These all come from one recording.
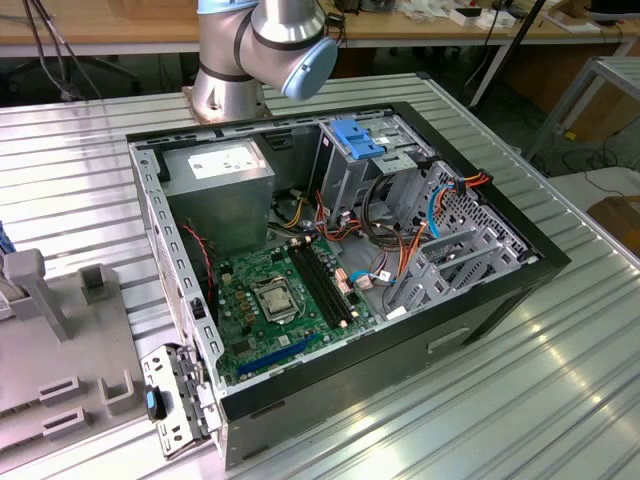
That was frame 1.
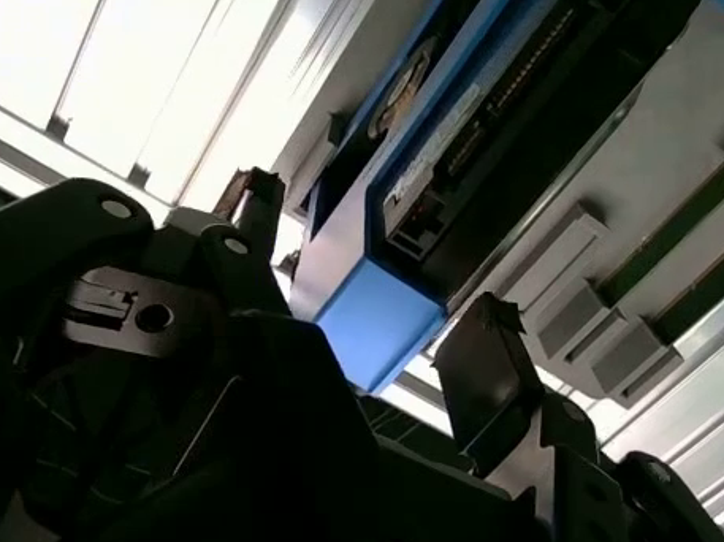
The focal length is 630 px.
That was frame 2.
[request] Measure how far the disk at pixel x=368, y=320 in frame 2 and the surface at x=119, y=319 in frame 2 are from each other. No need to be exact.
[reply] 5 cm
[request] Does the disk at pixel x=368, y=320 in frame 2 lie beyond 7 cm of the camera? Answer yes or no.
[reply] Yes
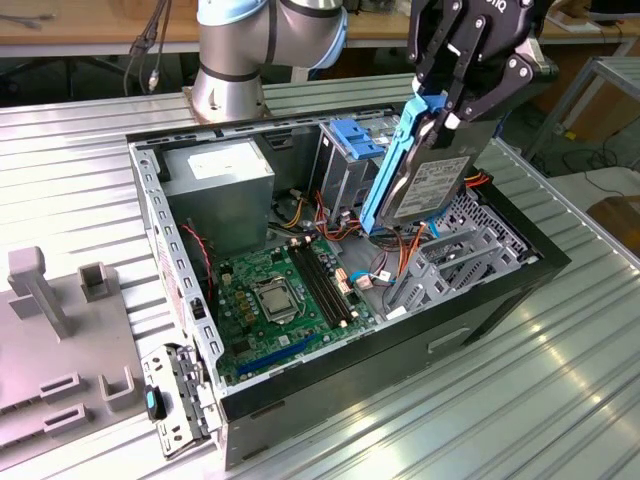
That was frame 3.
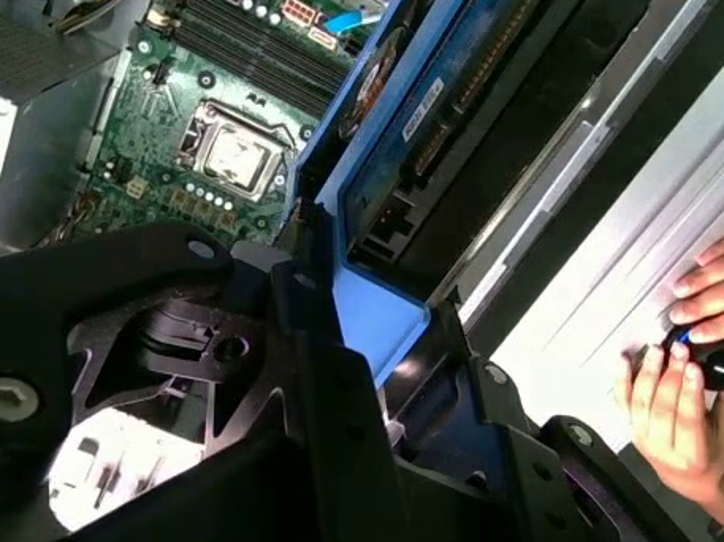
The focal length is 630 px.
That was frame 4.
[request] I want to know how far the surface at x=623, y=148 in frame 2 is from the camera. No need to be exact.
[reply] 27 cm
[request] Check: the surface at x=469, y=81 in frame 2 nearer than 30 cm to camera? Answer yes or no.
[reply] Yes
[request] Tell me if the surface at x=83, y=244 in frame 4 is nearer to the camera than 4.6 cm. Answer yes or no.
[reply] No
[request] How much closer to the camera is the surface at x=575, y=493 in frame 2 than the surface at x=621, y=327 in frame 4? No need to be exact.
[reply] 44 cm
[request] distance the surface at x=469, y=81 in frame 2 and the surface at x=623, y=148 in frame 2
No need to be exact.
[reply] 16 cm
